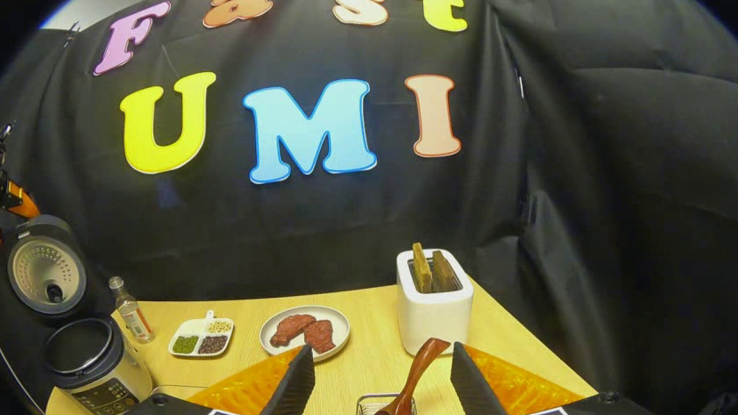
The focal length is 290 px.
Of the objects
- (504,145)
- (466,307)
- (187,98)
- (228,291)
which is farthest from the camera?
(504,145)

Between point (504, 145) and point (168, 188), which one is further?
point (504, 145)

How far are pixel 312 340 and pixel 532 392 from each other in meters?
0.56

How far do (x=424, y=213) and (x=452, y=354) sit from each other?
1.765ft

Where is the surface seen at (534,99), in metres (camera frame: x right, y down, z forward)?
(0.577, -0.451, 0.819)

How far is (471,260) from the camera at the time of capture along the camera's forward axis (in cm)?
99.3

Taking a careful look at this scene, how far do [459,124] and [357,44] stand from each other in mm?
453

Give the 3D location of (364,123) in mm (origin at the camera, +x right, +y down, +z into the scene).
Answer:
(-16, -284, 818)

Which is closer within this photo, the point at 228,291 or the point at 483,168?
the point at 228,291

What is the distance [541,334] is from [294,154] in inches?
42.85

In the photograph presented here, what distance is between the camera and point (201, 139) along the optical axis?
27.31 inches

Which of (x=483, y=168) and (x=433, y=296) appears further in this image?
(x=483, y=168)

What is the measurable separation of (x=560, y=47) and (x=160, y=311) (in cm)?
158.1

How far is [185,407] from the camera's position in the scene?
0.06 metres

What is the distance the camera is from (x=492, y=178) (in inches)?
37.07

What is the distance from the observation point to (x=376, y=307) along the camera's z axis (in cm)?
68.7

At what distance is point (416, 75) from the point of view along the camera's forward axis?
0.83 m

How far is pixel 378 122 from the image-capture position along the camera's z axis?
32.62 inches

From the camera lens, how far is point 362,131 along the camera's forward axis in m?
0.82

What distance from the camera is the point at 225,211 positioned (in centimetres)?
76.1

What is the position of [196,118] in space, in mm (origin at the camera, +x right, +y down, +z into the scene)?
(-498, -304, 678)

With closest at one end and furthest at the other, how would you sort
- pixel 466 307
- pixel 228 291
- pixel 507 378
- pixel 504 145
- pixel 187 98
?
pixel 507 378, pixel 466 307, pixel 187 98, pixel 228 291, pixel 504 145

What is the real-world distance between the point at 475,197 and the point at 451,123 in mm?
306
